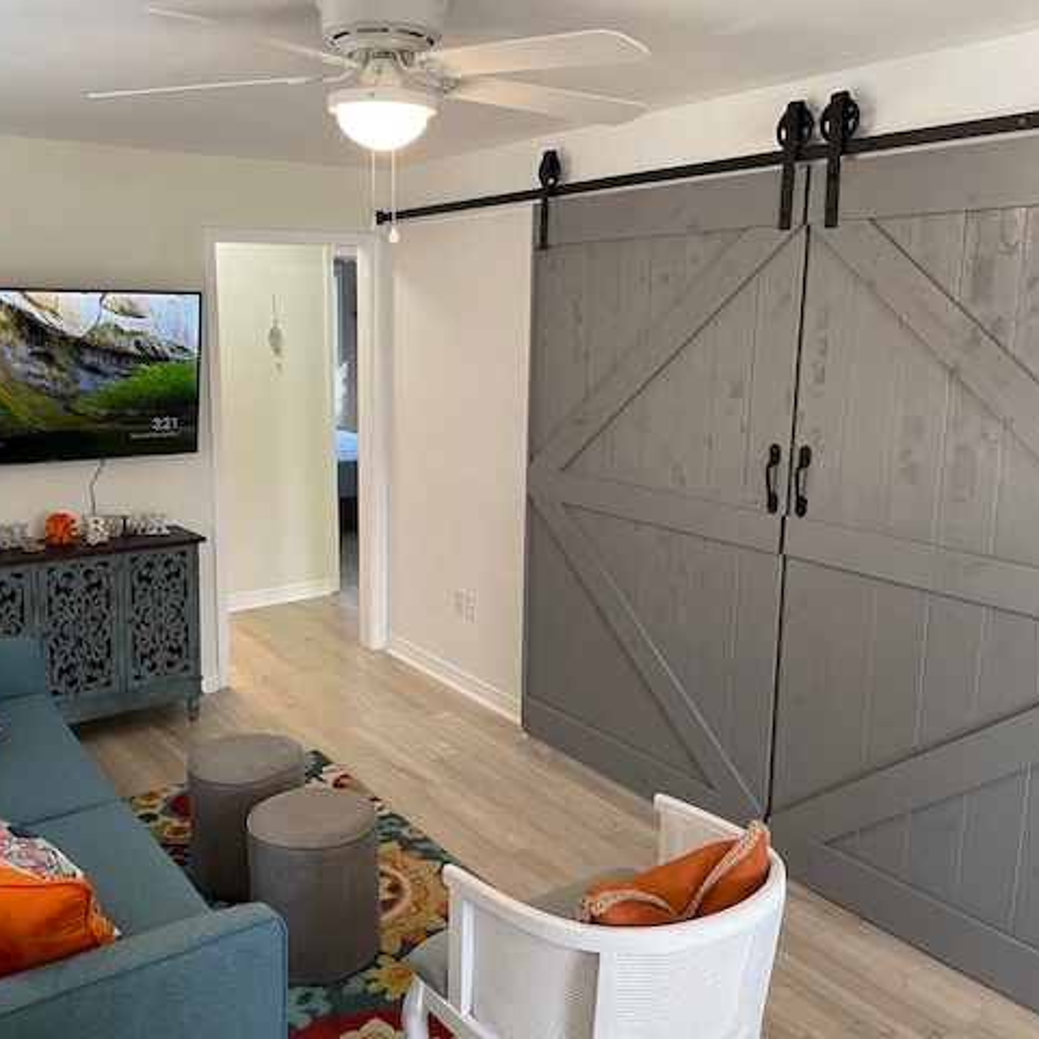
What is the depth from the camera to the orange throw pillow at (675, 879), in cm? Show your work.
Opposite edges: (576, 919), (770, 844)
Real span across the line of sight ≈ 35.9 cm
Span in pixels = √((770 − 576)² + (919 − 844)²) = 208 px
Focal length ≈ 1040 px
Distance from the camera = focal length × real span ÷ span in pixels = 1040 × 35.9 ÷ 208 = 179.5 cm
